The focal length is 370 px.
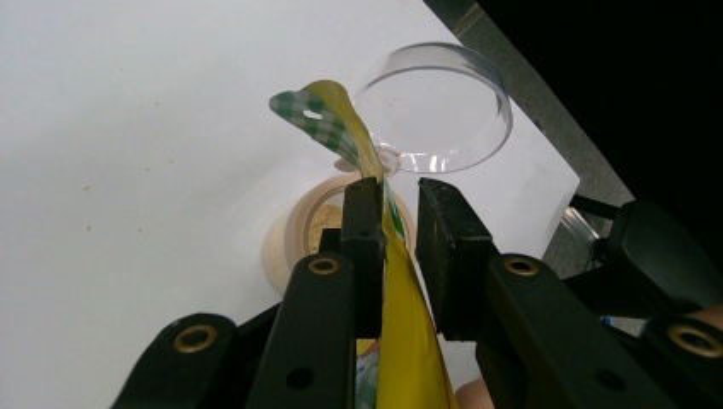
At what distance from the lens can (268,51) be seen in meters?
0.32

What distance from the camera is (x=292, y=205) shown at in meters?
0.30

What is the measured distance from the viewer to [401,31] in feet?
1.26

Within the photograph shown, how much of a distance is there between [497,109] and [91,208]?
0.26 meters

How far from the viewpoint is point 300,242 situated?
0.20 meters

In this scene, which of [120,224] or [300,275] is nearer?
[300,275]

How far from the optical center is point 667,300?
14.21 inches

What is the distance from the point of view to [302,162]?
309 mm

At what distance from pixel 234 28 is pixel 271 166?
0.12m

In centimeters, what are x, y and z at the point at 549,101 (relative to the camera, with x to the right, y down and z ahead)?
(71.9, -39.6, 140.6)

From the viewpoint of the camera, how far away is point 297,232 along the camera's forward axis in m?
0.20

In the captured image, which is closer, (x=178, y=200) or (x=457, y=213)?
(x=457, y=213)

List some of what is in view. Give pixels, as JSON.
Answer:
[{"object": "bowl", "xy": [316, 224]}]

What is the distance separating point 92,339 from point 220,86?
0.20m

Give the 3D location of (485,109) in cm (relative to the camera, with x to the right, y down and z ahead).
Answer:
(6.2, -4.8, 18.6)

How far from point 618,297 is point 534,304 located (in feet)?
1.41

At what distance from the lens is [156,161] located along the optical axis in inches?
10.37

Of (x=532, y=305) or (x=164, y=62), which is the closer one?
(x=532, y=305)
